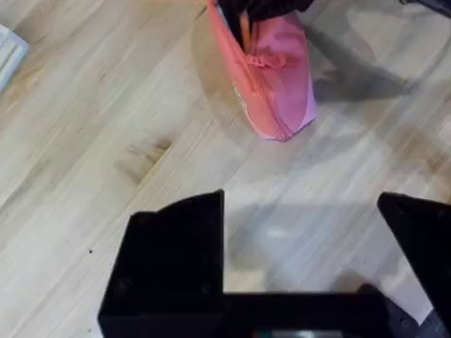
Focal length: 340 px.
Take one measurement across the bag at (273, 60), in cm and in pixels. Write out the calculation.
Real size: about 9.4 cm
Opposite edges: (230, 76), (306, 49)
Apparent size = sqrt((306 - 230)^2 + (76 - 49)^2) = 81 px
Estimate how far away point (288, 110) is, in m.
0.38
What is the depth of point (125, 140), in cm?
46.5
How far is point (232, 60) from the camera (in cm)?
38.8
